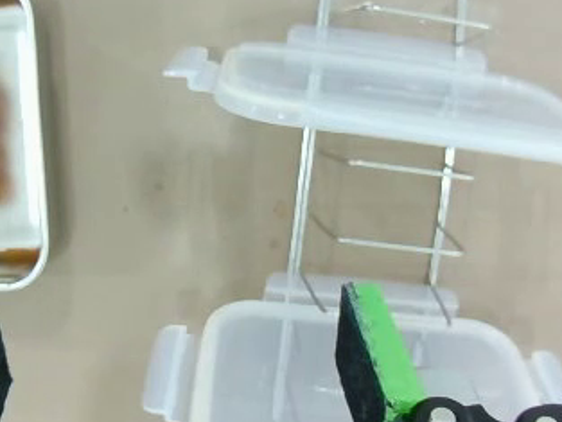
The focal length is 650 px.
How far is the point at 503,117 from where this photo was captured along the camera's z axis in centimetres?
28.4

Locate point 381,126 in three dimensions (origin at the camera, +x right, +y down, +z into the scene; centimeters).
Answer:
(4.0, -3.3, 25.6)

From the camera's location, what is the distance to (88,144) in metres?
0.401

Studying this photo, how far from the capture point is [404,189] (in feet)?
1.363

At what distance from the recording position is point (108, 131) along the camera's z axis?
15.79 inches

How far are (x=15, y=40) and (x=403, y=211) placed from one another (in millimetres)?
276

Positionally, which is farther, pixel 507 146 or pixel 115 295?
pixel 115 295

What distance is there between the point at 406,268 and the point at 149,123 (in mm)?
190

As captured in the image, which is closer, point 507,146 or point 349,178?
point 507,146

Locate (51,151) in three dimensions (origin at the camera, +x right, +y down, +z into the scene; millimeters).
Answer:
(-148, -38, 402)

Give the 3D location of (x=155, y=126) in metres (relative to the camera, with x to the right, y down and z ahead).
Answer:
(-0.078, -0.053, 0.402)

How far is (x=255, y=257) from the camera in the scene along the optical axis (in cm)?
41.4

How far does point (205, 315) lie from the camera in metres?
0.419

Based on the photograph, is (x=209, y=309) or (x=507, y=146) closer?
(x=507, y=146)

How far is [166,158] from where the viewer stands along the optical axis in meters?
0.404

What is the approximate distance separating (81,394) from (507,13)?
0.384 metres

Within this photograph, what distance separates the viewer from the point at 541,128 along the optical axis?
0.913ft

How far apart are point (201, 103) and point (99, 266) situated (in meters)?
0.124

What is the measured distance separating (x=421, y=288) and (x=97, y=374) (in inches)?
8.74

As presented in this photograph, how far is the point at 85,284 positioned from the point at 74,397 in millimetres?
82

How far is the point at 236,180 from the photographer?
40.8cm
